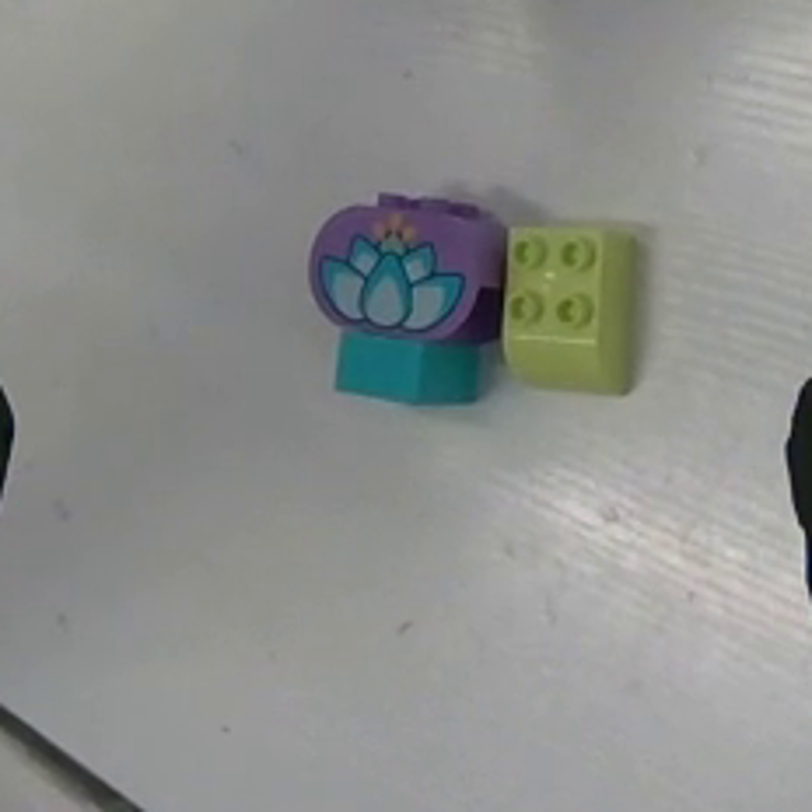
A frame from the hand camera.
Can you estimate how wide the lime green brick located at (572, 278) actually is? 3.7 centimetres.
Checking: how far is the lime green brick located at (572, 278) from my camera right now? 39.2 centimetres.
